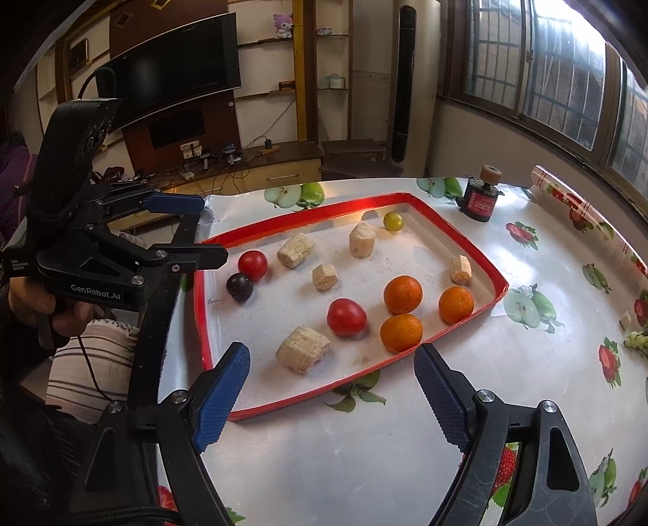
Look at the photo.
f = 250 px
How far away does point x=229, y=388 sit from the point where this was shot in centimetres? 9.0 centimeters
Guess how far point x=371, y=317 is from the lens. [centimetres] 22.9 centimeters
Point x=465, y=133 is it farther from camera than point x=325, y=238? yes
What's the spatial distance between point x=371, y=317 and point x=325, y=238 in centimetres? 12.6 centimeters
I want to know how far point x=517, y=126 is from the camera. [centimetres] 97.1 centimeters
